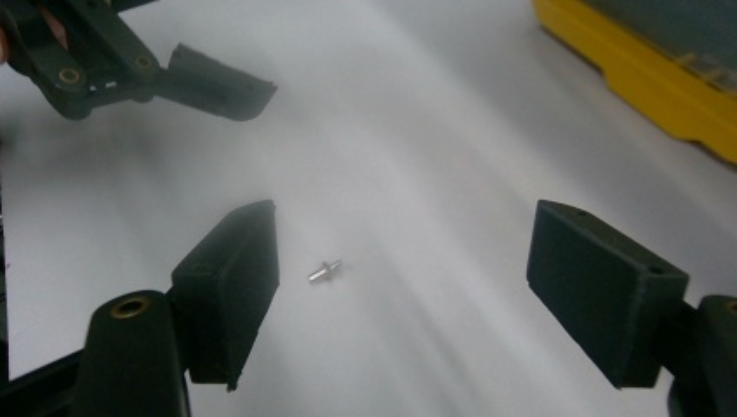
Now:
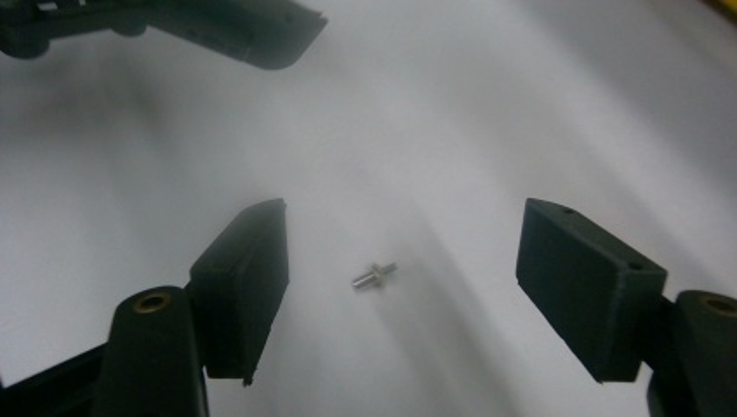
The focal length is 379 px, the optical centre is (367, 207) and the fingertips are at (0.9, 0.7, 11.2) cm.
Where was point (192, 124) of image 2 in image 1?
[182, 160]
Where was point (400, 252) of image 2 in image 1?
[347, 251]
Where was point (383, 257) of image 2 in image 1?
[332, 255]
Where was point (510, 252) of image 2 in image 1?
[443, 251]
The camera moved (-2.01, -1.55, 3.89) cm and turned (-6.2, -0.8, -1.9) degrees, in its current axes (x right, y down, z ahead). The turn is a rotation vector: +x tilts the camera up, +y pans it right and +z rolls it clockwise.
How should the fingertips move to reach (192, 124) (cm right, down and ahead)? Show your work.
Same point in image 1: (182, 160)
Lens distortion: small
Corrected for the turn = (182, 160) rotated by (6.2, 0.8, 1.9) degrees = (187, 112)
Shift in y = 112 - 124 = -12 px
Pixels from centre = 112 - 207 = -95 px
Depth = (focal length × move down - pixels from centre × move ahead) / shift = (379 × (-1.55) - (-95) × 3.89) / (-12) = (-587.45 - (-369.55)) / (-12) = -217.9 / (-12) = 18.2 cm
Right of the camera = (x - centre x) × depth / focal length = (192 - 367) × 18.2 / 379 = -8.4 cm
Down from the camera = (y - centre y) × depth / focal length = (124 - 207) × 18.2 / 379 = -4.0 cm
Offset = (right, down, depth) - fingertips = (-8.4, -4.0, 18.2) - (0.9, 0.7, 11.2) = (-9.3, -4.7, 7.0) cm
Between the fingers? no
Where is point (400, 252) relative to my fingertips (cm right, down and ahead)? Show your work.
Same point in image 1: (347, 251)
Lens distortion: small
Corrected for the turn = (347, 251) rotated by (6.2, 0.8, 1.9) degrees = (352, 209)
Shift in x = 352 - 400 = -48 px
Pixels from centre = 352 - 367 = -15 px
Depth = (focal length × move right - pixels from centre × move ahead) / shift = (379 × (-2.01) - (-15) × 3.89) / (-48) = (-761.79 - (-58.35)) / (-48) = -703.44 / (-48) = 14.7 cm
Right of the camera = (x - centre x) × depth / focal length = (400 - 367) × 14.7 / 379 = 1.3 cm
Down from the camera = (y - centre y) × depth / focal length = (252 - 207) × 14.7 / 379 = 1.7 cm
Offset = (right, down, depth) - fingertips = (1.3, 1.7, 14.7) - (0.9, 0.7, 11.2) = (0.4, 1.0, 3.5) cm
Between the fingers? no
